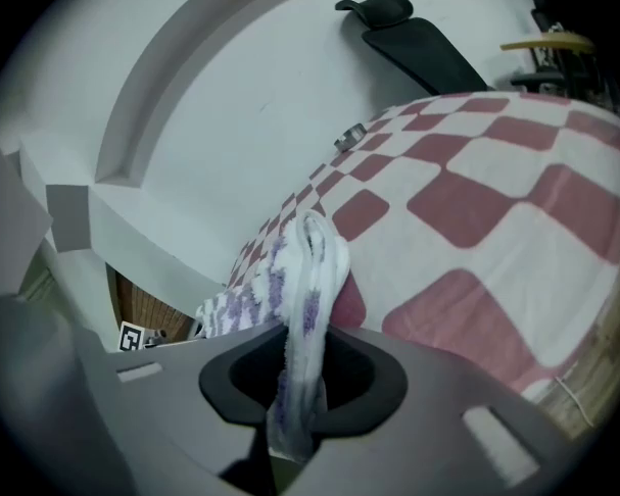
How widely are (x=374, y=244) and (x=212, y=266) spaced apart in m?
0.64

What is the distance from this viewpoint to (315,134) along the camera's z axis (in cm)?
46.4

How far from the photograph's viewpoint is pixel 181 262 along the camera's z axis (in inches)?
18.94

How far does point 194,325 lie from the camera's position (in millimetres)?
850

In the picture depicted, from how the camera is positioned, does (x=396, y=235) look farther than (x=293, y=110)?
No

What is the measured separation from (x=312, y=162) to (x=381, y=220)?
18.26 inches

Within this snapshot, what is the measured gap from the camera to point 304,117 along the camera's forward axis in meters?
0.43

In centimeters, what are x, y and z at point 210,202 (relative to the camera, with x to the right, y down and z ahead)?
(-40.3, -18.5, 54.5)

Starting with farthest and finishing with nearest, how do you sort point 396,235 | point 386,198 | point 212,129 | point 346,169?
point 212,129 → point 346,169 → point 386,198 → point 396,235

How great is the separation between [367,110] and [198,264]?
2.850ft

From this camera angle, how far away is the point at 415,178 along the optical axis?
149mm

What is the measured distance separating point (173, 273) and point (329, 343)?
2.355 feet

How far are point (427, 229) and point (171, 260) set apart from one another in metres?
0.73

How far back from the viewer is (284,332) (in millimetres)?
89

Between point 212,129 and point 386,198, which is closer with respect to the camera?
point 386,198

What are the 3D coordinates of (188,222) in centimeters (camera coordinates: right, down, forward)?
(-54.0, -11.1, 57.0)

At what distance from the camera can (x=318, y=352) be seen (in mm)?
87

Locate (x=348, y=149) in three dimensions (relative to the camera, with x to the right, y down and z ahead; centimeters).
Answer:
(10.9, -27.2, 37.6)

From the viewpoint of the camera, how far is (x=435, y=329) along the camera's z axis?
71 millimetres

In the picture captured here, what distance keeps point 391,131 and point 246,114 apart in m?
0.46

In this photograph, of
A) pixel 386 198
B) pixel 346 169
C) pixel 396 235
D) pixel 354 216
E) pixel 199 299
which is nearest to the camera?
pixel 396 235

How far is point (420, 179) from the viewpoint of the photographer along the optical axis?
0.14 metres
